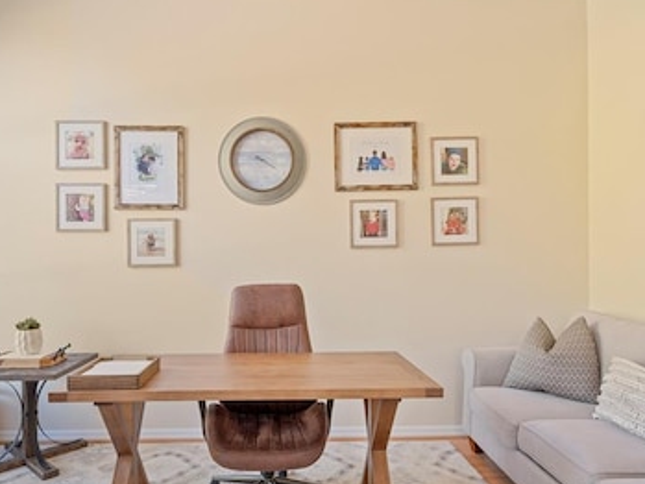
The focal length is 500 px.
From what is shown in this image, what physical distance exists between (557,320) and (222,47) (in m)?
3.02

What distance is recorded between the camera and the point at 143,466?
2.62 m

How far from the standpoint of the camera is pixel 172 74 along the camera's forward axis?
11.3 feet

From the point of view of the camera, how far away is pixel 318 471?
282 centimetres

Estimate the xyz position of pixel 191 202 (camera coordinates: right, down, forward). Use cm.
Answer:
(-92, -27, 342)

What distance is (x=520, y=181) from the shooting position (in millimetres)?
3626

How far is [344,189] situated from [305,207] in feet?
0.98

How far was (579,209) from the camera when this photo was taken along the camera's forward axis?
3656 millimetres

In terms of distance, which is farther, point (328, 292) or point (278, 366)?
point (328, 292)

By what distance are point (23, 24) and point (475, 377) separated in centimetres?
381

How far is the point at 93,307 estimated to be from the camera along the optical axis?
10.9 ft

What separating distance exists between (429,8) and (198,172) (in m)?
1.97

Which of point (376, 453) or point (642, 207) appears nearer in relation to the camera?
point (376, 453)

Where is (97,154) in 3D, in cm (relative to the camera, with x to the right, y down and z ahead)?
(-157, -60, 337)

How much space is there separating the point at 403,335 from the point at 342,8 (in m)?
2.31

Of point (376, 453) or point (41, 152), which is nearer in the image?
point (376, 453)

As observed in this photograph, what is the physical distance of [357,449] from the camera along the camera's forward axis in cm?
318

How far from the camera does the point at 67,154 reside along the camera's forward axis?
132 inches

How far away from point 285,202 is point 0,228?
6.46 feet

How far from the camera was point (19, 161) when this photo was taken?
334cm

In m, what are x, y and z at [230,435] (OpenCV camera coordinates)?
(-0.41, 0.85, 2.12)
